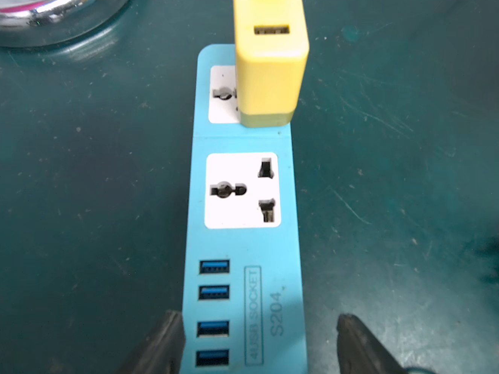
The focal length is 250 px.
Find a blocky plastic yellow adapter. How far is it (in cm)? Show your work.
Pixel: (271, 31)
Edges: (235, 49), (308, 46)
Size in pixels = √((308 − 235)² + (49 − 46)²) = 73 px
Actual size ≈ 2.5 cm
Depth = focal length × actual size / size in pixels = 250 × 2.5 / 73 = 8.6 cm
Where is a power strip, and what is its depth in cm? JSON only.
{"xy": [243, 368], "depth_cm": 8.8}
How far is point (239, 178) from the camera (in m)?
0.108
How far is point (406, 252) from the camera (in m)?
0.135
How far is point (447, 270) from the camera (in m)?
0.133
